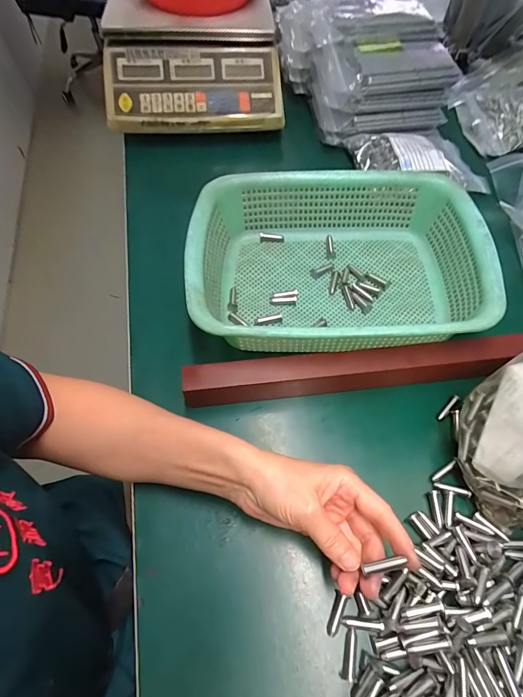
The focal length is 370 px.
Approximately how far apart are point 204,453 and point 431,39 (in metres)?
0.661

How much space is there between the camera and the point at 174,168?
25.27 inches

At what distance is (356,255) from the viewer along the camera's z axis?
1.518 ft

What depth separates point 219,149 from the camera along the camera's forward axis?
600 millimetres

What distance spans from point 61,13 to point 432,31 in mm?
1579

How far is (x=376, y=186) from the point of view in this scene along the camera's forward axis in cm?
43.2

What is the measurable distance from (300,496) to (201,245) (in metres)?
0.263

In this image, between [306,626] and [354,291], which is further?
[354,291]

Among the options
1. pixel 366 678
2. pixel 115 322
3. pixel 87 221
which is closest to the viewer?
pixel 366 678

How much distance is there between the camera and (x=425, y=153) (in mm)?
521

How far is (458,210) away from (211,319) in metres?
0.292

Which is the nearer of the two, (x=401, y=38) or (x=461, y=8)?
(x=401, y=38)

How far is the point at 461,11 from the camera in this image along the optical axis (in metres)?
0.698

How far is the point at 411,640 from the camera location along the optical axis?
243 millimetres

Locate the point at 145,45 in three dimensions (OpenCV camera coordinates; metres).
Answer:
(-0.156, -0.410, 0.543)

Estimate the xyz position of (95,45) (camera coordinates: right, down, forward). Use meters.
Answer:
(-0.696, -1.282, 1.713)

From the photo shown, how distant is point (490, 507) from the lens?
28.7 cm

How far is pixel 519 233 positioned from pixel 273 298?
1.059ft

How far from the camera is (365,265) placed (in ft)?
1.493

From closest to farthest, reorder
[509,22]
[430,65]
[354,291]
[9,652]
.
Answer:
[9,652]
[354,291]
[430,65]
[509,22]

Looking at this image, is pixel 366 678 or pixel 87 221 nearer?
pixel 366 678

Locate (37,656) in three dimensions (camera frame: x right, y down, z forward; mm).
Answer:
(-114, 158, 190)

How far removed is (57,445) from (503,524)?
371 mm
